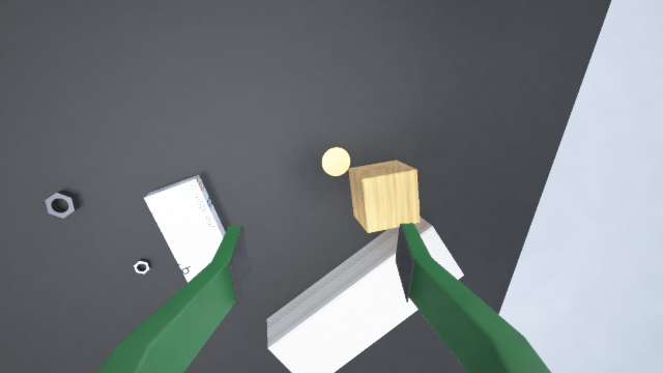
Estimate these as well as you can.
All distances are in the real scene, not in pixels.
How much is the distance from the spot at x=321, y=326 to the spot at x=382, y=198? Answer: 109 millimeters
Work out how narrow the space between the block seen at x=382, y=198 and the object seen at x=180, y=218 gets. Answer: 100 millimeters
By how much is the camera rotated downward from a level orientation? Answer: 72 degrees
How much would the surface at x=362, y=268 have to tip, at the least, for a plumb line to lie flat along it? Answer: 0 degrees
